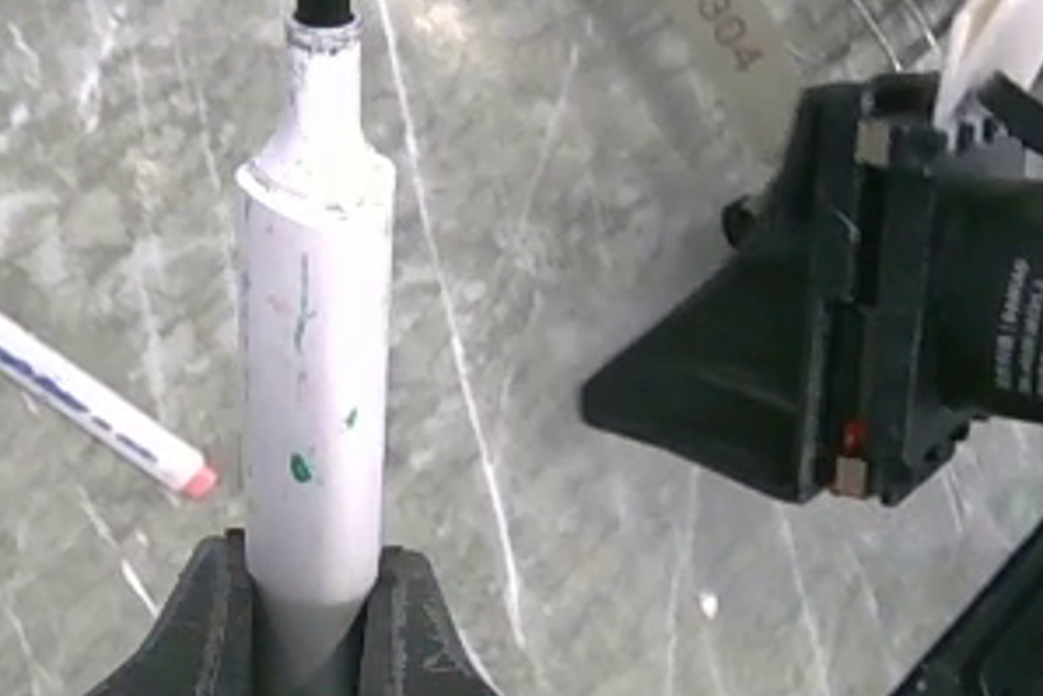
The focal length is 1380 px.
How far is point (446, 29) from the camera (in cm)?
47.4
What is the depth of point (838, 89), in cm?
31.2
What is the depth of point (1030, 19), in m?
0.312
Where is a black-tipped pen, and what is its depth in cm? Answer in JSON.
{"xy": [316, 271], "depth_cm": 10.6}
